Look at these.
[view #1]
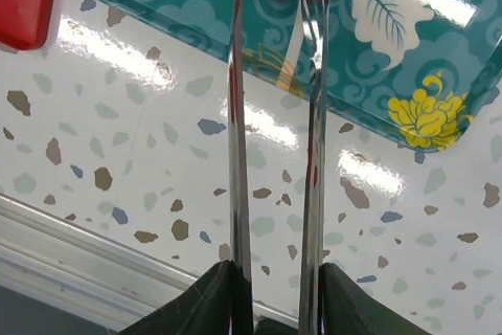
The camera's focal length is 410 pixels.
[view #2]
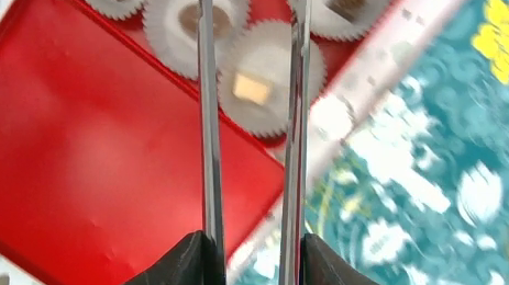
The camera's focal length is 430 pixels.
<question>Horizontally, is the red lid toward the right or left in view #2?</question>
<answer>left</answer>
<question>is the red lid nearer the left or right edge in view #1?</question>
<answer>left</answer>
